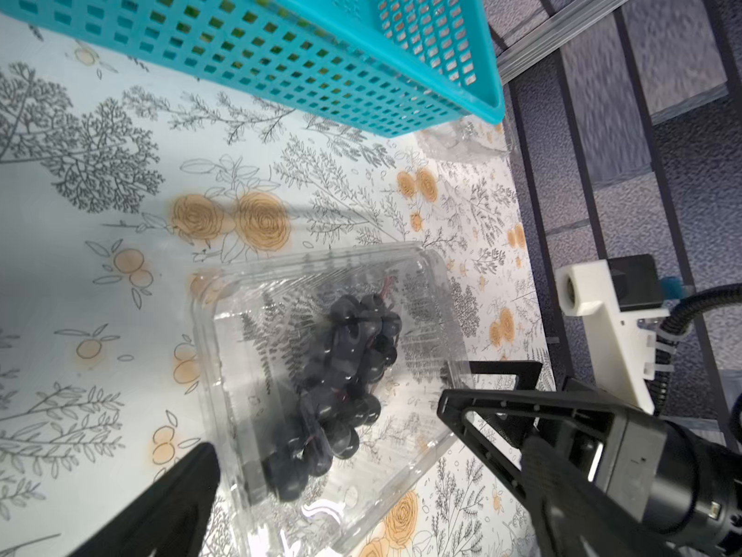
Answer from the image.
Query: To aim at the teal basket at 335,72, where should the TCP go, across and up or down?
Result: Move 1.9cm left and 10.6cm up to align with the teal basket at 335,72.
Query: I need to center on the container at 260,306. Shift left or right?
Result: Easy: left.
Query: What is the remaining forward travel for the fingers to reach the container at 260,306?
Result: Close to 11.0cm.
